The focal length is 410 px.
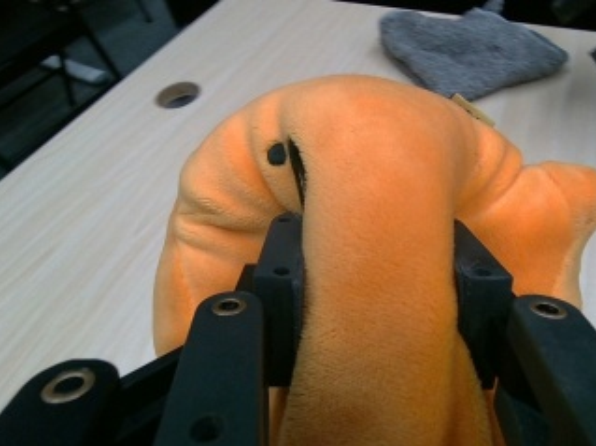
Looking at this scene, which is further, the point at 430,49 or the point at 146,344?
the point at 430,49

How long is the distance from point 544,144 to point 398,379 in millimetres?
341

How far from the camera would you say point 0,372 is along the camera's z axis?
28.0cm

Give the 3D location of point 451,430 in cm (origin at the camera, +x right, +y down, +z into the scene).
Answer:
(2.9, 4.0, 7.5)

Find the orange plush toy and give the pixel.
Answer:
[372, 140]

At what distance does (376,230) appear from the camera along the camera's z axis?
83mm

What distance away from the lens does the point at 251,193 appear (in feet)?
0.393

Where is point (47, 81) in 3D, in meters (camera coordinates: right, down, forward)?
(-1.049, -0.598, 1.782)

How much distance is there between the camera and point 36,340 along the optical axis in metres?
0.291

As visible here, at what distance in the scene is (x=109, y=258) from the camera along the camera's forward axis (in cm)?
32.6

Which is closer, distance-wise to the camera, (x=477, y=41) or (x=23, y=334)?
(x=23, y=334)

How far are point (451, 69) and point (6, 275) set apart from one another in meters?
0.425

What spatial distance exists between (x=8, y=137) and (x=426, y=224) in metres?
1.863

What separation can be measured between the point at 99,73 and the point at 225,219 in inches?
73.80

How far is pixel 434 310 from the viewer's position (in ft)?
0.254

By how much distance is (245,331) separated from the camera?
0.067 metres

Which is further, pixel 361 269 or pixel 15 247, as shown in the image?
pixel 15 247

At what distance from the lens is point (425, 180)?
0.088m
